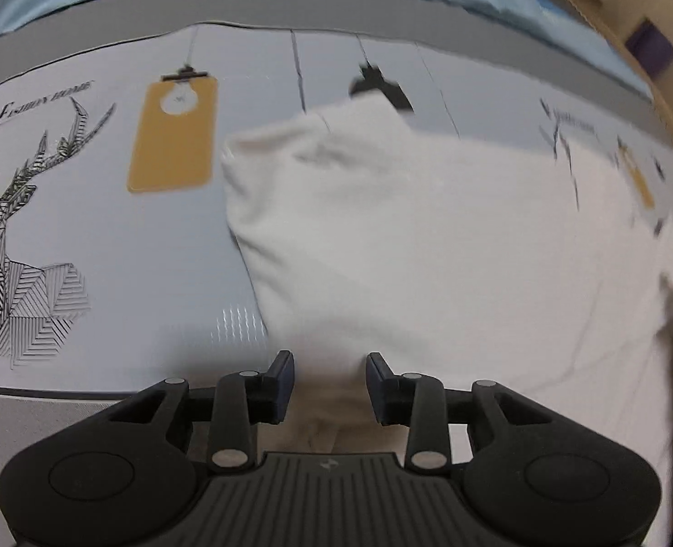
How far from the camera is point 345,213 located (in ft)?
0.675

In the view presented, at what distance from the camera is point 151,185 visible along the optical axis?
194 mm

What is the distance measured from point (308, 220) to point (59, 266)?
0.545ft

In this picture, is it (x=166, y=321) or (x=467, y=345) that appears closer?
(x=166, y=321)

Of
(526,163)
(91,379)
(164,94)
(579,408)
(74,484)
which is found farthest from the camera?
(526,163)

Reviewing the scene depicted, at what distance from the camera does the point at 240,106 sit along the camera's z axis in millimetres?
228

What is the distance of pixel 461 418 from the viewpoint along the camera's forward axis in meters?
0.092

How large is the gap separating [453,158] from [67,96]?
0.347 m

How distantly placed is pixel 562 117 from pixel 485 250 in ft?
0.907

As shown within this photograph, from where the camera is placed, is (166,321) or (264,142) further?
(264,142)

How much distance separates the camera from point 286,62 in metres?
0.254

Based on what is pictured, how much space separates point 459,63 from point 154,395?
1.315 ft

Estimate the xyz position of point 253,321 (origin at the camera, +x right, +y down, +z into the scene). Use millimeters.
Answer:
(-46, 26, 183)

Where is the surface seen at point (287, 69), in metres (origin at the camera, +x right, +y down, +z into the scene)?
(-0.041, -0.175, 0.251)

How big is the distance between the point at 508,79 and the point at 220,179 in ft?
1.160

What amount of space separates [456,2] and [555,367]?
51.5 centimetres

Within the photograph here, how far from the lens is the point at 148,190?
193 millimetres

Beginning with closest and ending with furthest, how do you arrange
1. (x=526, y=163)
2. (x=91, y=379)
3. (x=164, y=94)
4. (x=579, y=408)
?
(x=91, y=379)
(x=579, y=408)
(x=164, y=94)
(x=526, y=163)

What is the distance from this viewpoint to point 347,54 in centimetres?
27.4

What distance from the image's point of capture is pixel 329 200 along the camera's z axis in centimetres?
20.4

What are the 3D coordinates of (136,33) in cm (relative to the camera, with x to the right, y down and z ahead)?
(-20.6, -25.0, 23.8)

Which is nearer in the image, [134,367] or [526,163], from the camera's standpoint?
[134,367]

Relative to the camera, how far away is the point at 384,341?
0.600ft
